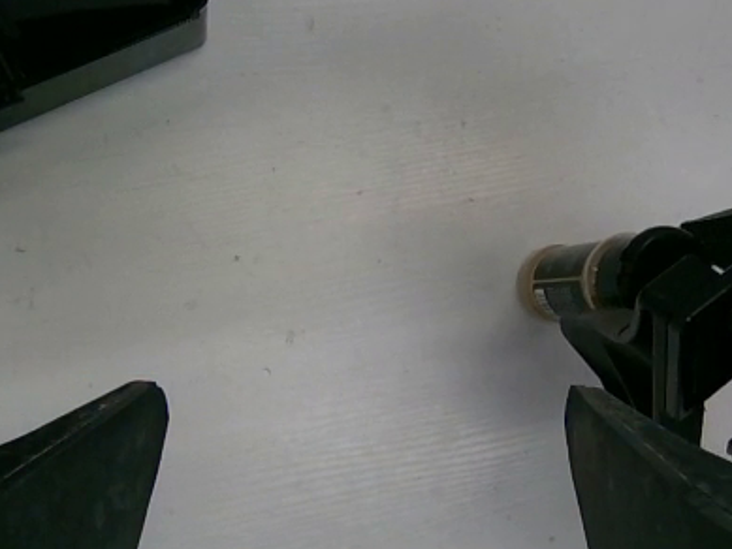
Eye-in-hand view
The distance between the lens and the surface at (544, 422) is 38 centimetres.
The range from the camera to the surface at (64, 10) is 30 centimetres.
Comparing the surface at (307, 228) with the surface at (644, 346), the nearer to the camera is the surface at (644, 346).
From where the picture was taken, the surface at (283, 271) is about 36 centimetres away.
The z-distance from the camera to the surface at (68, 282) is 34 centimetres.
The surface at (66, 527) lies at roughly 11 centimetres from the camera.
A string stretched from the surface at (644, 346) to the surface at (283, 271) would measure 18 centimetres.
